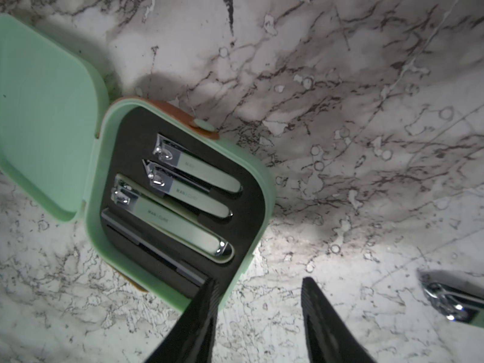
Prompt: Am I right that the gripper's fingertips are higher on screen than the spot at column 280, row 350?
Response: yes

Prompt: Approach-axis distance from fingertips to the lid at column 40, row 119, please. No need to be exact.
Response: around 0.09 m

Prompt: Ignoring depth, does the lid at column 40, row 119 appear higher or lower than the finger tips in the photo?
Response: higher

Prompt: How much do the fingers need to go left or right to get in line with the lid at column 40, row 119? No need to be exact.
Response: 0.16 m left

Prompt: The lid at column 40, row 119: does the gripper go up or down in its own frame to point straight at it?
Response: up

